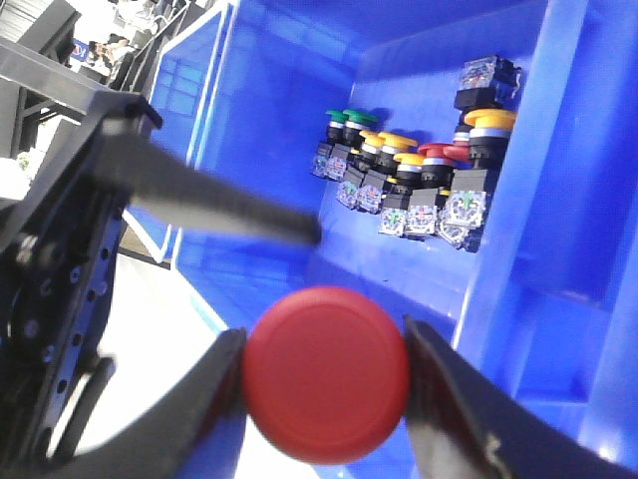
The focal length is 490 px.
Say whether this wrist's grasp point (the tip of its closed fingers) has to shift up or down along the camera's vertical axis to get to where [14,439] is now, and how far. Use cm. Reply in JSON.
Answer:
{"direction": "down", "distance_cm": 2.9}

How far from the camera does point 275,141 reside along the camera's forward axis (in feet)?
1.764

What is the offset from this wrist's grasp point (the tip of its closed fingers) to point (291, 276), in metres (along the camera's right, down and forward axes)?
(-0.037, 0.024, 0.453)

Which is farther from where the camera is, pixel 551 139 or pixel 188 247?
pixel 188 247

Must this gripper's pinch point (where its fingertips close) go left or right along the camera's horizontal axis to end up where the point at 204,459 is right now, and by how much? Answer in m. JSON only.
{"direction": "left", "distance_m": 0.019}

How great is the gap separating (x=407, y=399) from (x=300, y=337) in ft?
0.083

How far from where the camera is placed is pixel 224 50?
0.496 meters

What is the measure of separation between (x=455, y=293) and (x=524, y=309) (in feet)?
0.680

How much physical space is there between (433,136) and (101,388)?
0.324 metres

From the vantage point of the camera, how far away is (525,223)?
15.3cm

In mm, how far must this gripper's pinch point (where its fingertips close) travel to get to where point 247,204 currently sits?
67

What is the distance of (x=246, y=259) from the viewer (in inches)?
21.58

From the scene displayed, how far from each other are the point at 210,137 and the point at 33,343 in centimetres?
37.9

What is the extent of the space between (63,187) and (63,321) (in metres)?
0.043

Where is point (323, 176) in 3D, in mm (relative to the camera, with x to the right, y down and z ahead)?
(1, -57, 525)

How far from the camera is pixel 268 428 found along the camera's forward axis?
0.097 m

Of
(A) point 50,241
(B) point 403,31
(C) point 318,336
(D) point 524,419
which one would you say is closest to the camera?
(D) point 524,419

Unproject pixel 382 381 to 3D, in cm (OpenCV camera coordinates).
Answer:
(1.2, 3.1, 9.9)

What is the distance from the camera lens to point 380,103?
503mm

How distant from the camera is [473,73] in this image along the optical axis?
0.339 meters

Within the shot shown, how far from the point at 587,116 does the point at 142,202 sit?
14.7 centimetres

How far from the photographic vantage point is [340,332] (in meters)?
0.102

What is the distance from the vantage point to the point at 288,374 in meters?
0.099

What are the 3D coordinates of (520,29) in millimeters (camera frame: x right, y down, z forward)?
(143, -145, 357)

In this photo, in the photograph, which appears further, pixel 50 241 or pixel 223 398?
pixel 50 241

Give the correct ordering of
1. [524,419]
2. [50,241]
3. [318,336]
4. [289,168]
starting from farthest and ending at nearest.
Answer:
[289,168], [50,241], [318,336], [524,419]

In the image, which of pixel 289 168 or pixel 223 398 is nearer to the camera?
pixel 223 398
